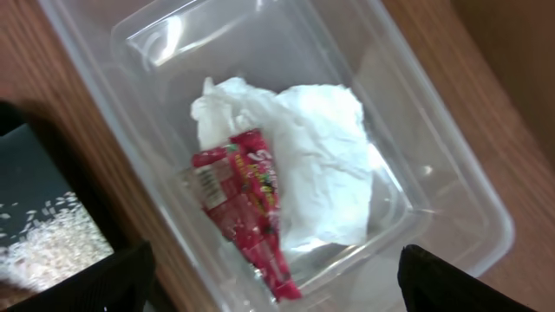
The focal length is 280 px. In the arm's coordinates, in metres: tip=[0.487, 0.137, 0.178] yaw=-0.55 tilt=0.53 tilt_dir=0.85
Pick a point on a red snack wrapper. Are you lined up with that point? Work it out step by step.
Red snack wrapper: at (247, 203)
Spot straight below the gripper: (261, 211)
Gap right in the image: about -0.011 m
Gap up in the image: about 0.006 m
Image right, in the arm's axes = (cos(yaw), sin(yaw)) = (cos(-0.55), sin(-0.55)) = (0.853, -0.523)
Image up, in the arm's axes = (-sin(yaw), cos(yaw)) = (0.523, 0.853)
Move = gap right * image right + gap up * image up = -0.011 * (0.853, -0.523) + 0.006 * (0.523, 0.853) = (-0.006, 0.011) m
Goal = tip + move = (0.487, 0.137) + (-0.006, 0.011) = (0.481, 0.148) m
Length of the move = sqrt((-0.006)^2 + 0.011^2) = 0.013 m
Lined up (within 0.02 m)? 0.013 < 0.02, so yes
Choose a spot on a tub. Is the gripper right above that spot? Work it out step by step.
Tub: at (451, 156)
Spot straight below the gripper: (261, 211)
Gap right in the image: about 0.134 m
Gap up in the image: about 0.043 m
Image right, in the arm's axes = (cos(yaw), sin(yaw)) = (cos(-0.55), sin(-0.55)) = (0.853, -0.523)
Image up, in the arm's axes = (-sin(yaw), cos(yaw)) = (0.523, 0.853)
Move = gap right * image right + gap up * image up = 0.134 * (0.853, -0.523) + 0.043 * (0.523, 0.853) = (0.137, -0.033) m
Goal = tip + move = (0.487, 0.137) + (0.137, -0.033) = (0.624, 0.104) m
Length of the move = sqrt(0.137^2 + (-0.033)^2) = 0.141 m
Lined up (within 0.02 m)? 0.141 >= 0.02, so no
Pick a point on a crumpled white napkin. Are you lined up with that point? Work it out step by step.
Crumpled white napkin: at (320, 156)
Spot straight below the gripper: (261, 211)
Gap right in the image: about 0.055 m
Gap up in the image: about 0.046 m
Image right, in the arm's axes = (cos(yaw), sin(yaw)) = (cos(-0.55), sin(-0.55)) = (0.853, -0.523)
Image up, in the arm's axes = (-sin(yaw), cos(yaw)) = (0.523, 0.853)
Move = gap right * image right + gap up * image up = 0.055 * (0.853, -0.523) + 0.046 * (0.523, 0.853) = (0.071, 0.010) m
Goal = tip + move = (0.487, 0.137) + (0.071, 0.010) = (0.558, 0.147) m
Length of the move = sqrt(0.071^2 + 0.010^2) = 0.072 m
Lined up (within 0.02 m)? 0.072 >= 0.02, so no
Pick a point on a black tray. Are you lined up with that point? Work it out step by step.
Black tray: at (35, 199)
Spot straight below the gripper: (261, 211)
Gap right in the image: about -0.207 m
Gap up in the image: about 0.003 m
Image right, in the arm's axes = (cos(yaw), sin(yaw)) = (cos(-0.55), sin(-0.55)) = (0.853, -0.523)
Image up, in the arm's axes = (-sin(yaw), cos(yaw)) = (0.523, 0.853)
Move = gap right * image right + gap up * image up = -0.207 * (0.853, -0.523) + 0.003 * (0.523, 0.853) = (-0.175, 0.111) m
Goal = tip + move = (0.487, 0.137) + (-0.175, 0.111) = (0.312, 0.248) m
Length of the move = sqrt((-0.175)^2 + 0.111^2) = 0.207 m
Lined up (within 0.02 m)? 0.207 >= 0.02, so no
